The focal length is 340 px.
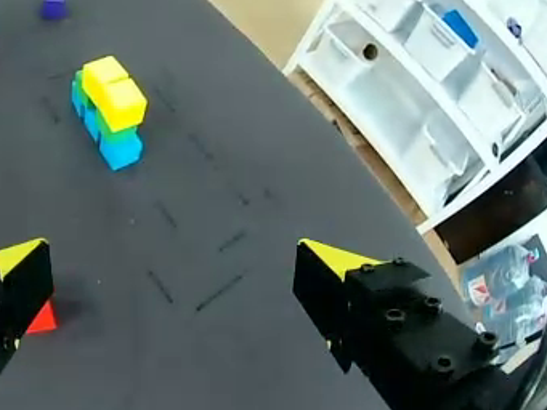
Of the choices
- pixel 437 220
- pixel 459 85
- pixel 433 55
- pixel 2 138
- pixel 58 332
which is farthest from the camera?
pixel 437 220

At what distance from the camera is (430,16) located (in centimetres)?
115.4

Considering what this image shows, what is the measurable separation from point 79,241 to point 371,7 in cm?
151.7

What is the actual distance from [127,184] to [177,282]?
108 mm

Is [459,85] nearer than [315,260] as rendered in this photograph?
No

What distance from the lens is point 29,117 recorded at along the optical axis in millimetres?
279

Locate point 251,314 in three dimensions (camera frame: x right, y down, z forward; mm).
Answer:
(-17, 107, 316)

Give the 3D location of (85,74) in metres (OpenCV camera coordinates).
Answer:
(-0.163, -0.112, 0.247)

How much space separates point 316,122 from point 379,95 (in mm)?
1497

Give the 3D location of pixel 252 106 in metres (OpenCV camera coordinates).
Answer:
(-0.026, -0.132, 0.442)

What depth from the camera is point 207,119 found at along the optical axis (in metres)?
0.395

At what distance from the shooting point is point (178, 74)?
1.332 feet

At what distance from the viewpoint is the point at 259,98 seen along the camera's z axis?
45.6cm

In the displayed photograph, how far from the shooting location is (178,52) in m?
0.425

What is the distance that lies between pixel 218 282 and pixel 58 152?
0.204m

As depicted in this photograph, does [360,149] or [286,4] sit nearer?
[360,149]

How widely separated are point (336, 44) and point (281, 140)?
1305 mm

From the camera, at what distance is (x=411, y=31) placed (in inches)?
53.33

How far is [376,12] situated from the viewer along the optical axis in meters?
1.308

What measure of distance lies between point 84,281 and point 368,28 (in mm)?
1519

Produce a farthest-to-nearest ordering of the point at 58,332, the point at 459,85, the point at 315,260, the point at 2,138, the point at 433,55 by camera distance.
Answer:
1. the point at 459,85
2. the point at 433,55
3. the point at 2,138
4. the point at 58,332
5. the point at 315,260

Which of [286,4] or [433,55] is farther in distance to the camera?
[286,4]

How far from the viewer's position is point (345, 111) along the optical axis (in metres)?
1.654
